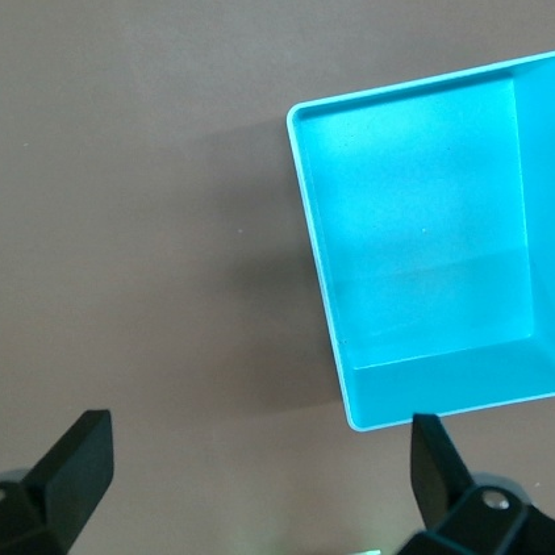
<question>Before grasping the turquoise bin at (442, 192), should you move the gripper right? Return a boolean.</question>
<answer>True</answer>
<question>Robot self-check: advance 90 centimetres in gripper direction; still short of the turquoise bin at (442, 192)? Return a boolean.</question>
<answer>False</answer>
